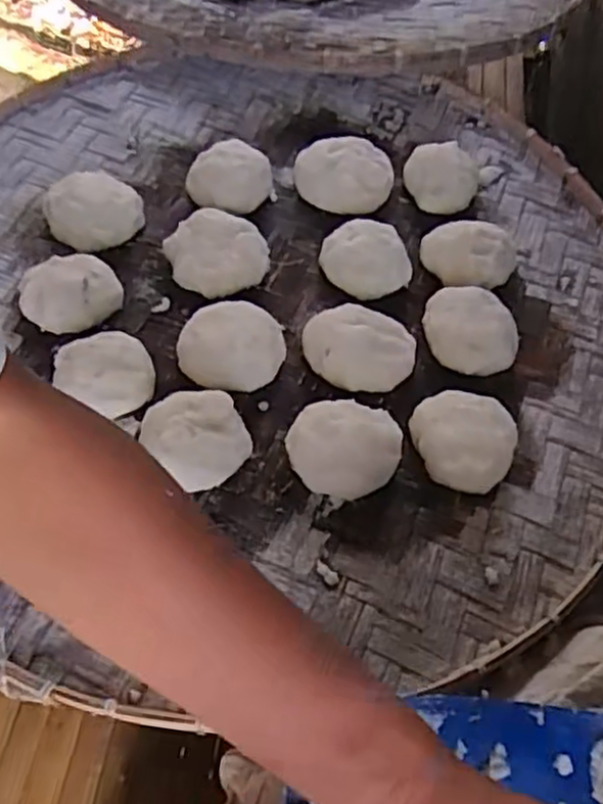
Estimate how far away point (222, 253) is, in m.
0.656
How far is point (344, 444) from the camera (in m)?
0.539
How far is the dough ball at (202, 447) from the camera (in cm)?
56.0
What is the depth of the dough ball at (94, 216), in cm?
69.4
